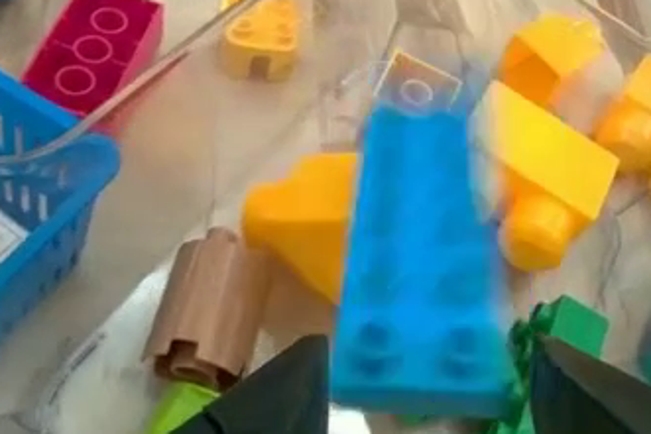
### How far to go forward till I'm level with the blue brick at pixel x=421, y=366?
10 millimetres more.

